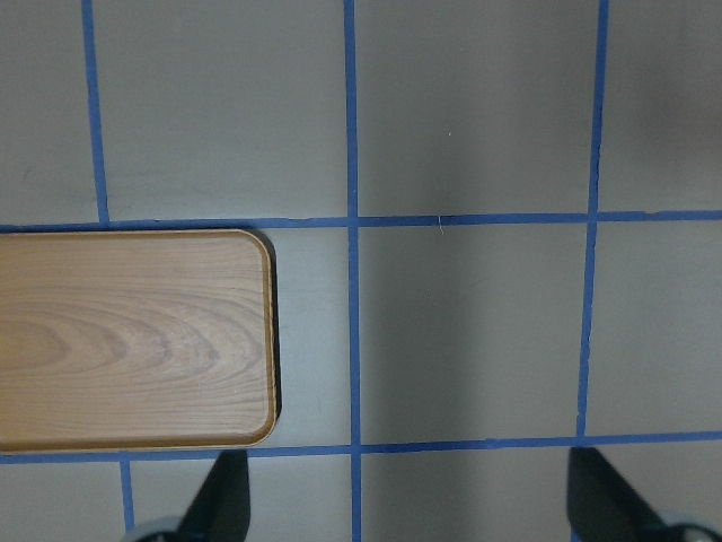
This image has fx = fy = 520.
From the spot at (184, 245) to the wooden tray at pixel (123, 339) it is 4.5 in.
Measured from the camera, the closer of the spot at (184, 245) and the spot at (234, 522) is the spot at (234, 522).
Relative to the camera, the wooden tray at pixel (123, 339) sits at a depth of 20.7 in.
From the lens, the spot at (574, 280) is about 21.2 in away.
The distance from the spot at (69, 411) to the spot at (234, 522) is 19.4 in.
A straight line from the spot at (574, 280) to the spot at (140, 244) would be 17.3 in long.
